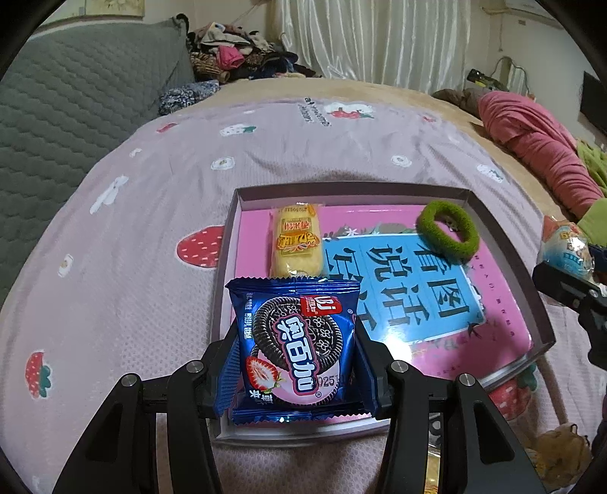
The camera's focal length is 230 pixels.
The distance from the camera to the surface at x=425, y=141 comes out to thirty-nine centimetres.
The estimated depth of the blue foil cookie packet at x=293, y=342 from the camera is ten centimetres.
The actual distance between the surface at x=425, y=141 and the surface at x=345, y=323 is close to forty-six centimetres.
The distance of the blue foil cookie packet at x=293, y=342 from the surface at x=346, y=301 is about three centimetres.
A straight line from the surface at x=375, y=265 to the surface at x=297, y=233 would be eight centimetres long.
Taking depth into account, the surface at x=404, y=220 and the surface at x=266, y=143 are twenty-five centimetres apart.
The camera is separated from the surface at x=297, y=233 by nineteen centimetres.
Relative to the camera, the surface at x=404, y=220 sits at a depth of twenty-four centimetres.
